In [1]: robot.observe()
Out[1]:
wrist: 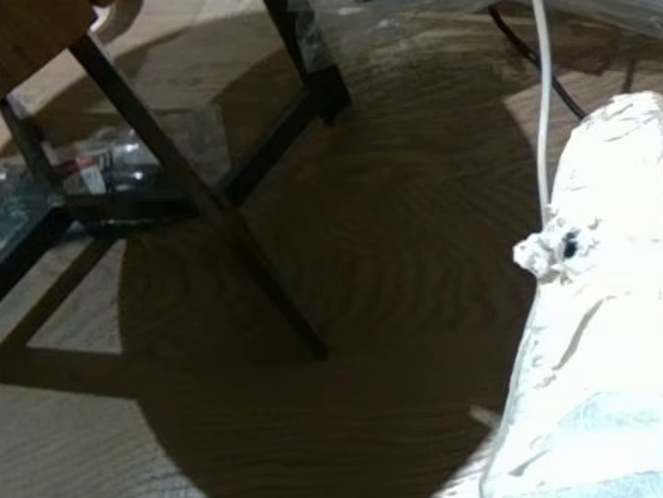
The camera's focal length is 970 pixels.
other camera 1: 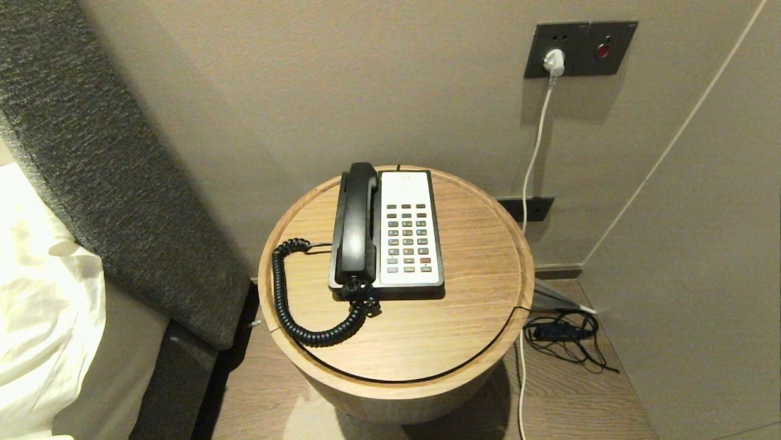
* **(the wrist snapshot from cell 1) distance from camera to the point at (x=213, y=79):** 96.2 cm
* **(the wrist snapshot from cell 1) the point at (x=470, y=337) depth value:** 79.0 cm
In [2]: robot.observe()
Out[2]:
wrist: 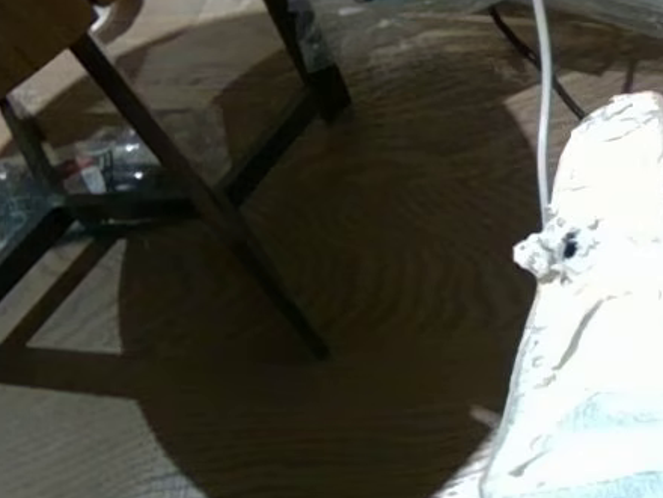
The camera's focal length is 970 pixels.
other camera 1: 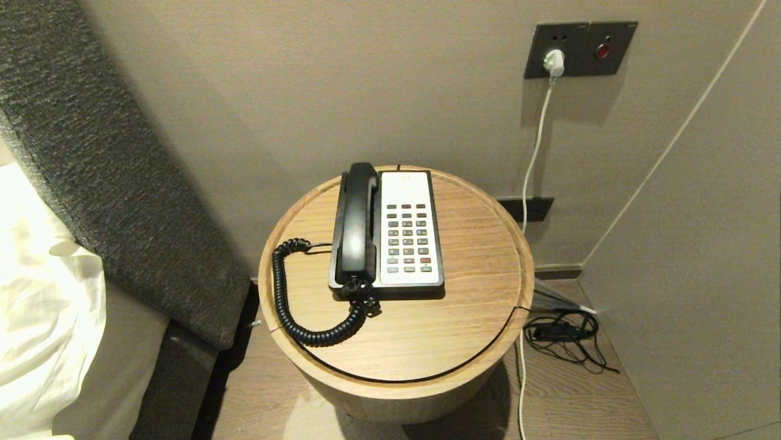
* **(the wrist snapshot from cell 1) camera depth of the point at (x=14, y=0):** 36.7 cm
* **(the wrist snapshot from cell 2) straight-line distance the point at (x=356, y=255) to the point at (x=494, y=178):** 13.7 cm
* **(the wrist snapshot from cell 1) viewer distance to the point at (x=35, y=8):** 37.5 cm
